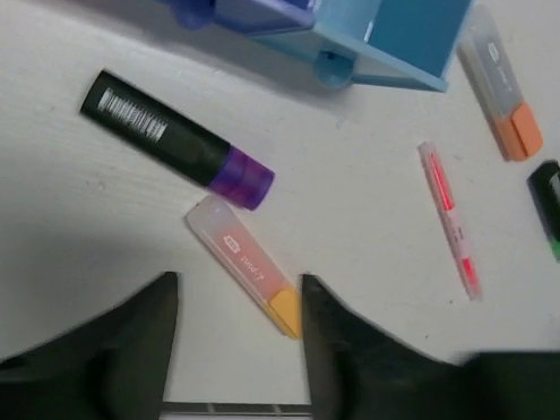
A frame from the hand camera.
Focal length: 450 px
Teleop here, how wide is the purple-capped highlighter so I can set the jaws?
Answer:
roughly 0.026 meters
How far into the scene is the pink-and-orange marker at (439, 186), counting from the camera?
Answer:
roughly 0.308 meters
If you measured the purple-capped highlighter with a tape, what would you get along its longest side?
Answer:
roughly 0.103 meters
